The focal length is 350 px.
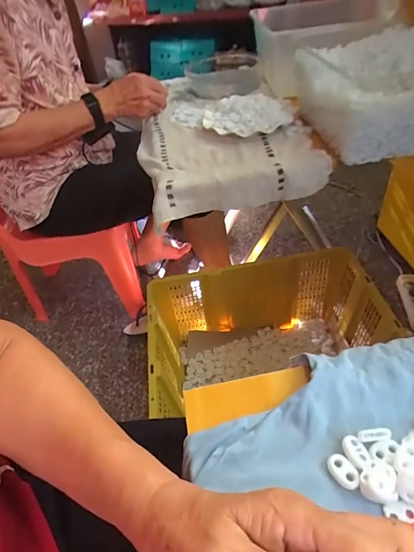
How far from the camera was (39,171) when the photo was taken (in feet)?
2.439

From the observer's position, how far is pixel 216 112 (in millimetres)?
743

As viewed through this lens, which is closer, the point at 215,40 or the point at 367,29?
the point at 367,29

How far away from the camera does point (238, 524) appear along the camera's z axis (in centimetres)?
16.8

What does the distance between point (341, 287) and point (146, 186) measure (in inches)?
22.07

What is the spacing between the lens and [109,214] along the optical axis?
3.329 feet

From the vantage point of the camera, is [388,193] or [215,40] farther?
[215,40]

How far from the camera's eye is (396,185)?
3.511 feet

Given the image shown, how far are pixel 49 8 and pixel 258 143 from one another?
0.488 meters

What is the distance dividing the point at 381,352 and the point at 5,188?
2.518ft

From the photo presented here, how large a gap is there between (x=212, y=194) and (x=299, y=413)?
426 millimetres

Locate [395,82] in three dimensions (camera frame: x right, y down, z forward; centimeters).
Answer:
(31.5, -32.3, 59.2)

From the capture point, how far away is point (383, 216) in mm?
1163

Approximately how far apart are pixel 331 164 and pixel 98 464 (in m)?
0.593

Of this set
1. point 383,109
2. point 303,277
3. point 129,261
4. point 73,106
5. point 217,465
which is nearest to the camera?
point 217,465

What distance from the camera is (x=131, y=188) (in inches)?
37.93

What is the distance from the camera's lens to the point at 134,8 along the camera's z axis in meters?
2.149

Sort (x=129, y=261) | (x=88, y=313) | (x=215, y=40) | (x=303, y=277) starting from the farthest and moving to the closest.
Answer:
(x=215, y=40) > (x=88, y=313) > (x=129, y=261) > (x=303, y=277)

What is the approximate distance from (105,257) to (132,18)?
6.406 feet

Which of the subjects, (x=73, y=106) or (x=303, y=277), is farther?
(x=303, y=277)

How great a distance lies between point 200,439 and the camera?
0.880 feet

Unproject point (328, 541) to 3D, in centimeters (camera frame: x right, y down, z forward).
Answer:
(5.3, 11.5, 15.4)

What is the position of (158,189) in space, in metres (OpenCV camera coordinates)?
(-0.086, -0.153, 0.626)
